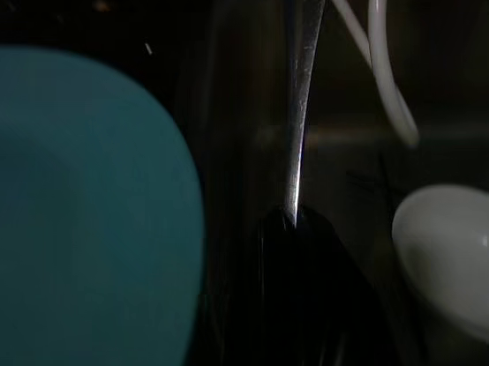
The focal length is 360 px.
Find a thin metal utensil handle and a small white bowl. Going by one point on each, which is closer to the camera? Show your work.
Thin metal utensil handle: pixel (304, 70), depth ~ 9.6 cm
Small white bowl: pixel (468, 260), depth ~ 33.7 cm
Compare the depths: 9.6 < 33.7
Closer: thin metal utensil handle
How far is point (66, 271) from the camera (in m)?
0.11
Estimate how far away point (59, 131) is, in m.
0.14
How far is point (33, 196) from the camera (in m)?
0.12
